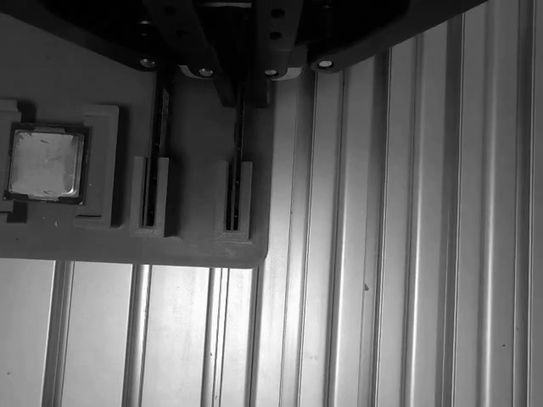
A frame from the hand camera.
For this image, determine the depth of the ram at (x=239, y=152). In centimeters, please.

16.1

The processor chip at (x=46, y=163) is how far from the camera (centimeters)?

15.1

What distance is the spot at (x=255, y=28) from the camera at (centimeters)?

8.7

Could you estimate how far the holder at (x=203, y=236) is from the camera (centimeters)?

16.2

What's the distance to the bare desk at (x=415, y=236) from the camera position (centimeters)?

17.2

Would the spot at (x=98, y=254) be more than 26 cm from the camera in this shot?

nope

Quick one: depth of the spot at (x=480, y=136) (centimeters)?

17.6

